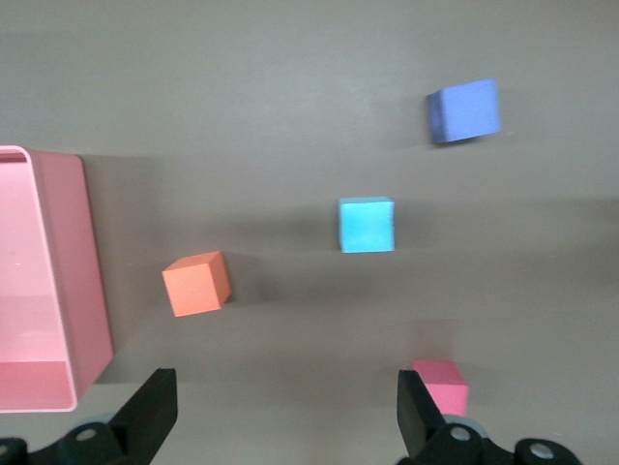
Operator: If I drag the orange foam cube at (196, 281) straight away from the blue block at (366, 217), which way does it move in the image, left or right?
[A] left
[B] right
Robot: A
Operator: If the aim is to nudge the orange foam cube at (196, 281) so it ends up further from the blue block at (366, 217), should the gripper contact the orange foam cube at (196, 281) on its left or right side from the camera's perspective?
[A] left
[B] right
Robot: B
